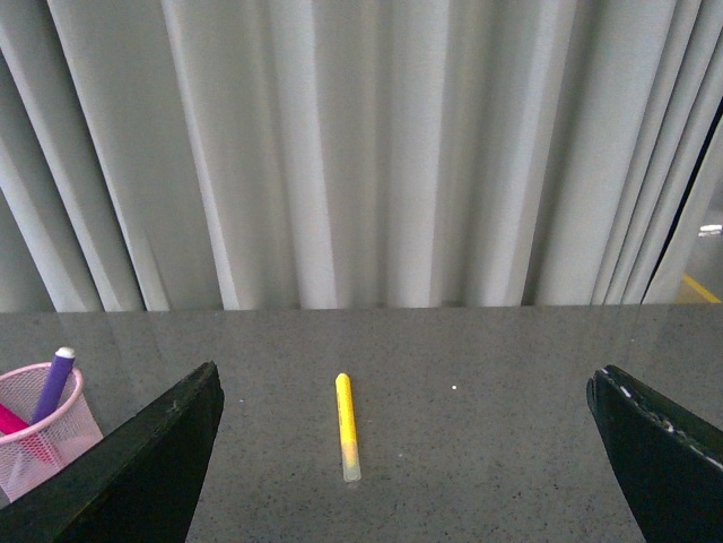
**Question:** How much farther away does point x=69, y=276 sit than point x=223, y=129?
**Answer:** 9.2 centimetres

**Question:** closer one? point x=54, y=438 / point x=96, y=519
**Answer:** point x=96, y=519

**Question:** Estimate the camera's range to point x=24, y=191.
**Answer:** 56.3 centimetres

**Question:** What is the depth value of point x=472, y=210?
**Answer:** 64.8 centimetres

